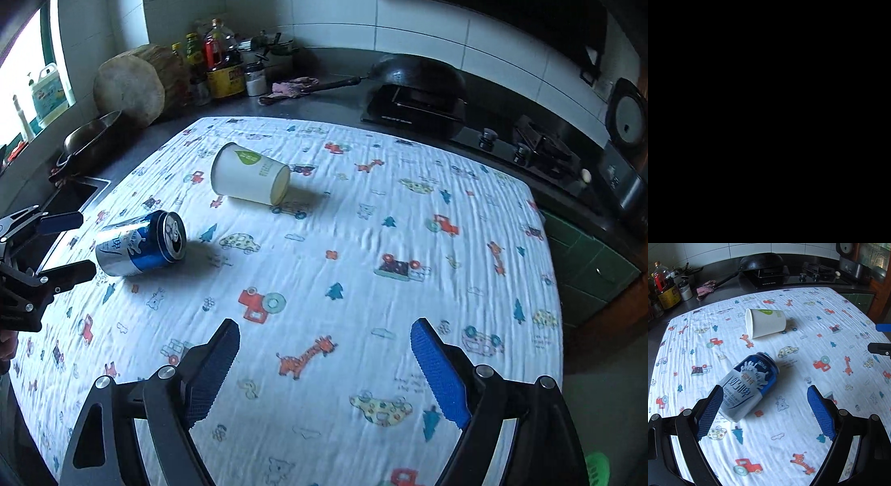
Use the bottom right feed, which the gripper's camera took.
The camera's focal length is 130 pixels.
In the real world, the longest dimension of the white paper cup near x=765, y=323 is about 9.9 cm.
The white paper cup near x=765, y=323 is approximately 5.9 cm in width.
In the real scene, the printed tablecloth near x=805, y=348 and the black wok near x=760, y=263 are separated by 60.0 cm, point to point.
